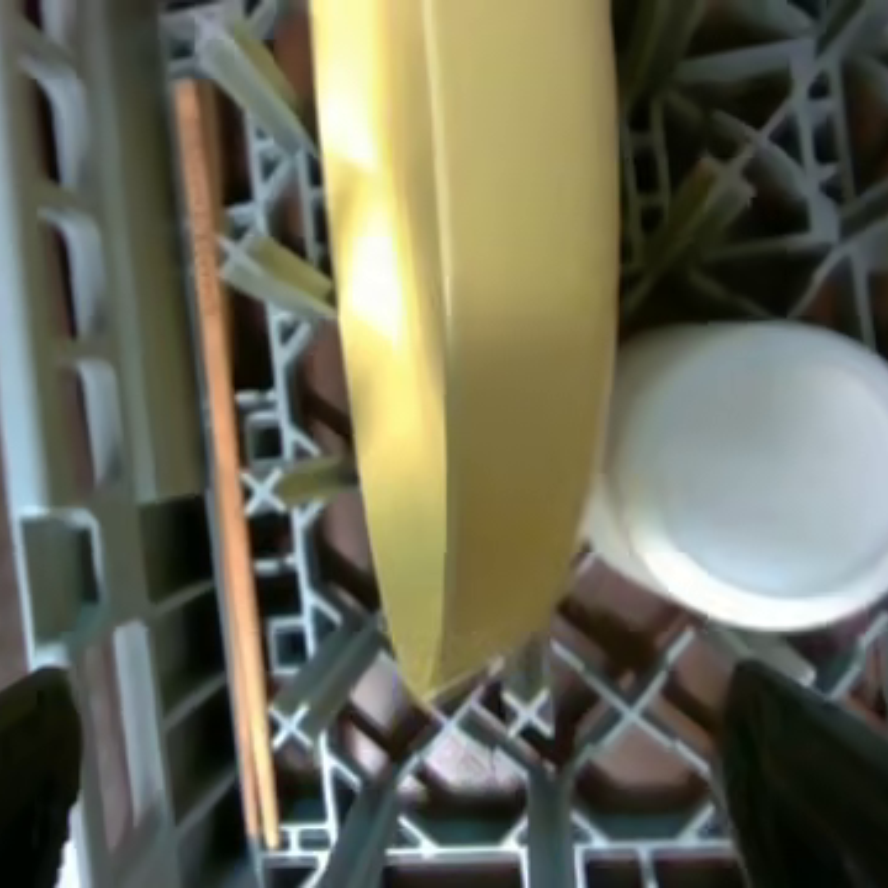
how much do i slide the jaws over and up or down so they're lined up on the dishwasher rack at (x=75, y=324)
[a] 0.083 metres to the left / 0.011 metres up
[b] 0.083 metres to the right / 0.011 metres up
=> a
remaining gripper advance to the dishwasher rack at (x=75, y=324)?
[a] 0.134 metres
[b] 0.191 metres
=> a
